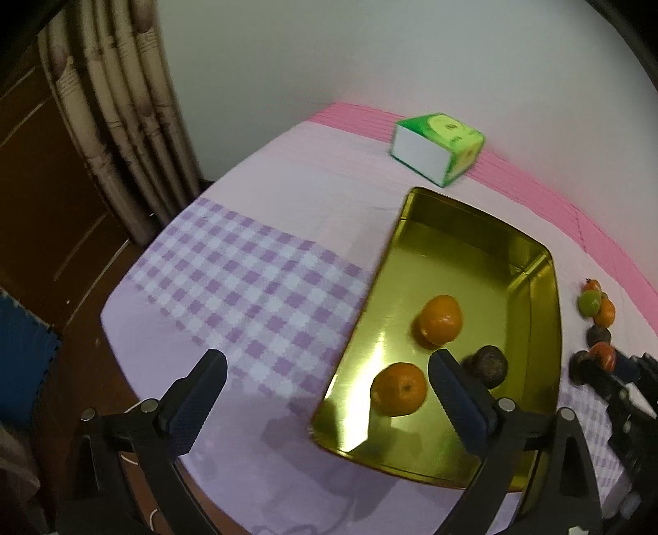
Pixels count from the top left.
[request] What's the depth to the spot at (272, 371)? Reply in plain English.
[reply] Approximately 18.0 cm.
[request] Please tell me the depth of the spot at (372, 78) as seen from the camera. Reply in plain English.
[reply] 38.7 cm from the camera.
[request] Estimate depth: the spot at (278, 210). Reply in plain English.
[reply] The spot at (278, 210) sits about 26.8 cm away.
[request] What's the 3D distance the spot at (372, 78) to the spot at (372, 380)? Reply in plain English.
[reply] 52.9 cm
